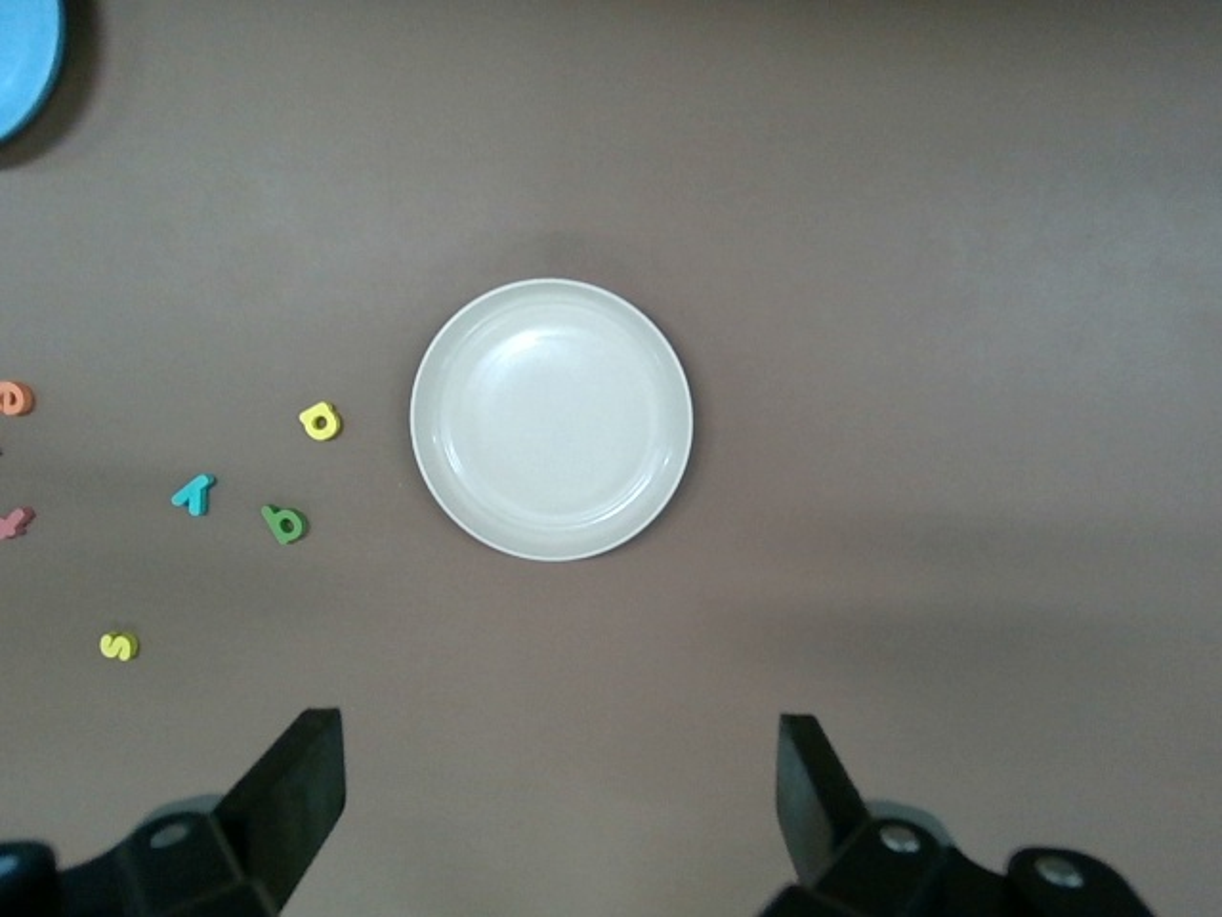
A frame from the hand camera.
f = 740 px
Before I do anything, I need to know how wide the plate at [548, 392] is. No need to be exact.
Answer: roughly 20 cm
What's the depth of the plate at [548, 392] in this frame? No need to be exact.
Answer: roughly 53 cm
